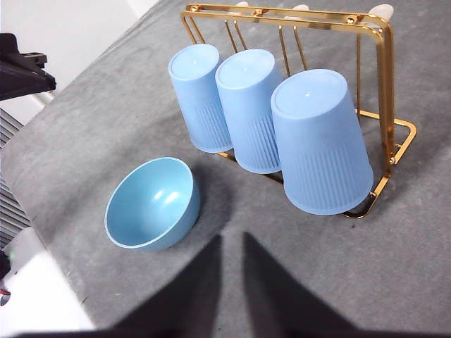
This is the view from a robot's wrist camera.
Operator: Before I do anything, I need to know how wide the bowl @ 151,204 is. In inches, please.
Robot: 4.6 in
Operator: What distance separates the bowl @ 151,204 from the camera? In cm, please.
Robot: 42.2 cm
